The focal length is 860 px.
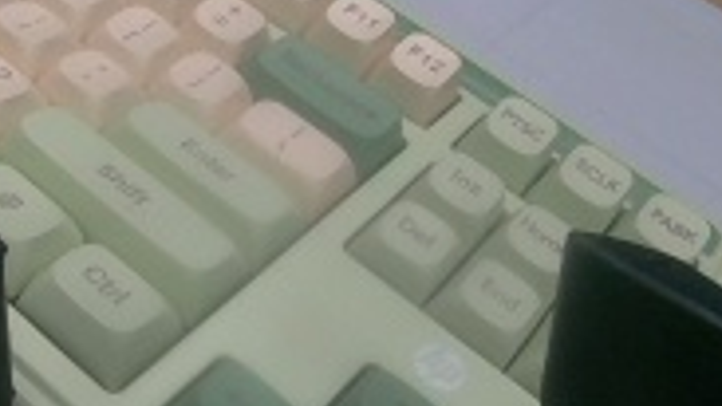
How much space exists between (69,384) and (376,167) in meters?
0.085

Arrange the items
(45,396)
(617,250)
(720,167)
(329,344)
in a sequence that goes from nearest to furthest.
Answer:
(617,250) < (45,396) < (329,344) < (720,167)

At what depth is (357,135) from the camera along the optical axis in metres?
0.183

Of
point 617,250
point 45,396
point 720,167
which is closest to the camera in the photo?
point 617,250

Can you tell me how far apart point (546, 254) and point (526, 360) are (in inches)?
0.91

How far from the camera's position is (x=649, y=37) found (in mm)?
367

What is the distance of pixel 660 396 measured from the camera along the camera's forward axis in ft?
0.292

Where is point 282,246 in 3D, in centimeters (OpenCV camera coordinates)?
(-1.5, 0.8, 16.2)

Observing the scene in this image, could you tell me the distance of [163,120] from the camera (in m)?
0.166

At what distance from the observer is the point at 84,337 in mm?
130

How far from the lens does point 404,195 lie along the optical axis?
7.12 inches

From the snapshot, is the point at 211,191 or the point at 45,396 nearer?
the point at 45,396

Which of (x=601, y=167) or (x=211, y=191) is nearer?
(x=211, y=191)

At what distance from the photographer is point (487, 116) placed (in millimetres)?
203

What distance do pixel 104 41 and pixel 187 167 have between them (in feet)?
0.134

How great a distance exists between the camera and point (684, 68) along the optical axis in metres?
0.359

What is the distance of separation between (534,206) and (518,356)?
0.042m

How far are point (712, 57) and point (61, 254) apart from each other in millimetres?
311

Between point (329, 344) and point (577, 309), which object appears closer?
point (577, 309)

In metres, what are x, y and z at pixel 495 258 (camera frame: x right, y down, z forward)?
(0.026, 0.011, 0.177)

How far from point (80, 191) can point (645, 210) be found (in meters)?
0.120

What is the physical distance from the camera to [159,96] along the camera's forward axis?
0.584 feet

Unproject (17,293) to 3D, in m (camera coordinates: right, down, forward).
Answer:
(-0.057, 0.015, 0.134)
